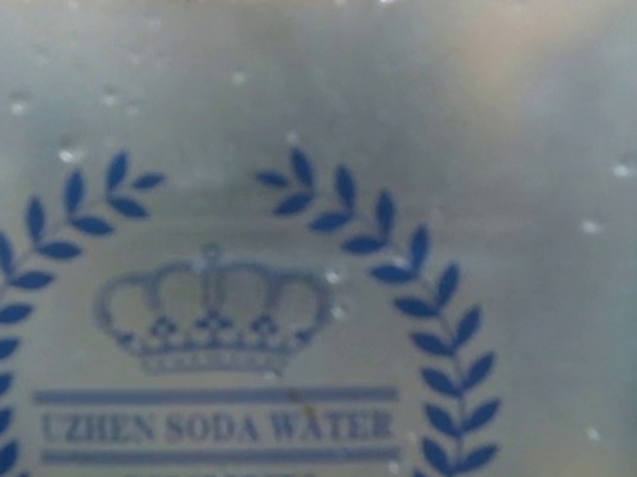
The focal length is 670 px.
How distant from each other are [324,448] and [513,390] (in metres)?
0.016

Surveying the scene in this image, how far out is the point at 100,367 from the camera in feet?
0.169

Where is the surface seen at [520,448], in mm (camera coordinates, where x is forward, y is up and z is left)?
(54, -17, -16)

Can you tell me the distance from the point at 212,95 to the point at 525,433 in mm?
36

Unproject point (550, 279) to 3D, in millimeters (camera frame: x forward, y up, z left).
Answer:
(53, -3, -18)

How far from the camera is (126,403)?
0.170 feet

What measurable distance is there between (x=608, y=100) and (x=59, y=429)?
0.050 meters

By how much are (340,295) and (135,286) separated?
0.052 feet

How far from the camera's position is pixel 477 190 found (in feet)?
0.169

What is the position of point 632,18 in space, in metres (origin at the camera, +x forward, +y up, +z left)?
(0.052, 0.017, -0.024)

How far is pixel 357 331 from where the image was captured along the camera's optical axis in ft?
0.171

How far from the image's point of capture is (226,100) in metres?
0.050

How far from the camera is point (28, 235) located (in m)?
0.051

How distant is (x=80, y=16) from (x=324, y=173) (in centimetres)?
2.2

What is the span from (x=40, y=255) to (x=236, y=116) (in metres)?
0.019

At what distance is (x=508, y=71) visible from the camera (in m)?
0.051

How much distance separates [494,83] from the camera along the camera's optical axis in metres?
0.051

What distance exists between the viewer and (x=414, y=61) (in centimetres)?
5.0
